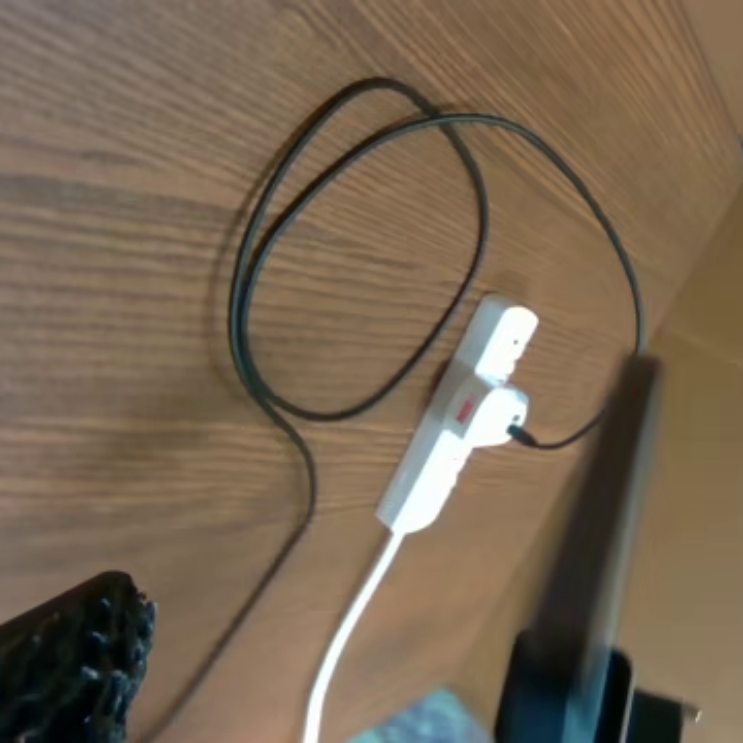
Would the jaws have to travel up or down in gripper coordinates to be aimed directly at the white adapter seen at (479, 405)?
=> Down.
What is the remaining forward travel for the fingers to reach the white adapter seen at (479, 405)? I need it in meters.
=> Approximately 0.354 meters.
